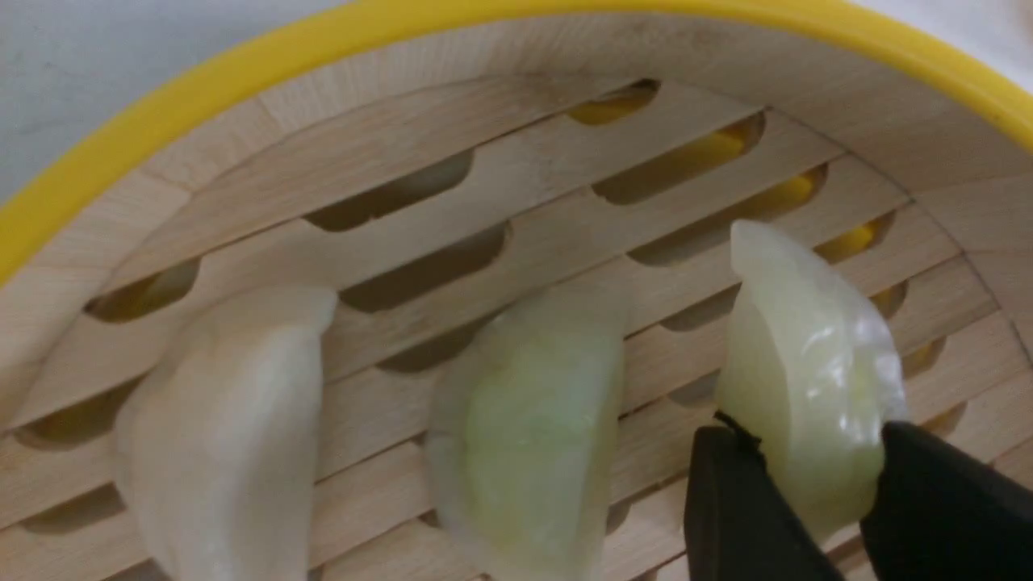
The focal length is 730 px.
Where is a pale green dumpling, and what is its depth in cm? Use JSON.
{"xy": [521, 436], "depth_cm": 11.9}
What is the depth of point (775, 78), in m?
0.128
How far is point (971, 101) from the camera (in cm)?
11.5
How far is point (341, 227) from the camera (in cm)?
12.5
